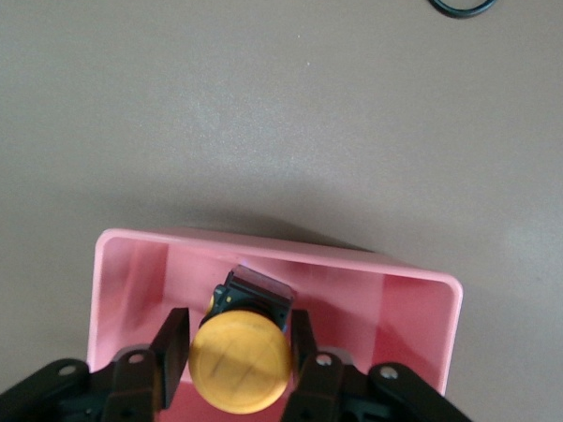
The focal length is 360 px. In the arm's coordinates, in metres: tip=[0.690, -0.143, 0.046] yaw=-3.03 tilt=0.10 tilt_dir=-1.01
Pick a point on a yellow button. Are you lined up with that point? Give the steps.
Yellow button: at (242, 360)
Where the gripper would land: (241, 330)
Gap right in the image ≈ 0.003 m
Gap up in the image ≈ 0.003 m
Image right, in the arm's axes = (cos(yaw), sin(yaw)) = (cos(-3.03), sin(-3.03)) = (-0.994, -0.111)
Image up, in the arm's axes = (-sin(yaw), cos(yaw)) = (0.111, -0.994)
Move = gap right × image right + gap up × image up = 0.003 × (-0.994, -0.111) + 0.003 × (0.111, -0.994) = (-0.003, -0.003) m
Goal = tip + move = (0.690, -0.143) + (-0.003, -0.003) = (0.687, -0.146) m
Length of the move = √((-0.003)² + (-0.003)²) = 0.004 m
Lined up (within 0.02 m)? 0.004 < 0.02, so yes
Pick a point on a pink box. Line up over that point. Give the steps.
Pink box: at (432, 320)
Where the gripper would land: (241, 330)
Gap right in the image ≈ 0.083 m
Gap up in the image ≈ 0.007 m
Image right, in the arm's axes = (cos(yaw), sin(yaw)) = (cos(-3.03), sin(-3.03)) = (-0.994, -0.111)
Image up, in the arm's axes = (-sin(yaw), cos(yaw)) = (0.111, -0.994)
Move = gap right × image right + gap up × image up = 0.083 × (-0.994, -0.111) + 0.007 × (0.111, -0.994) = (-0.082, -0.016) m
Goal = tip + move = (0.690, -0.143) + (-0.082, -0.016) = (0.608, -0.159) m
Length of the move = √((-0.082)² + (-0.016)²) = 0.084 m
Lined up to begin with (within 0.02 m)? 0.084 ≥ 0.02, so no
